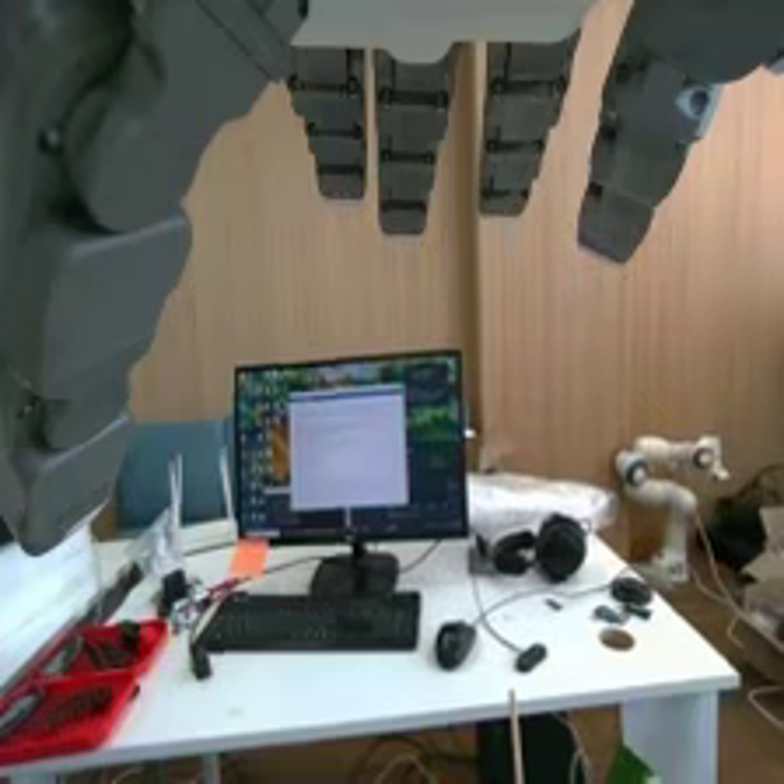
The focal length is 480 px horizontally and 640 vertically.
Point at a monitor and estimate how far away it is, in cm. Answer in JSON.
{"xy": [358, 453], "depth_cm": 111.1}
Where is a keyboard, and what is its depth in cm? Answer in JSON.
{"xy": [243, 621], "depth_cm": 98.7}
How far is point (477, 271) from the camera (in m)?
2.64
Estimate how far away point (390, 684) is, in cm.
81.0
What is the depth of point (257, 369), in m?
1.14
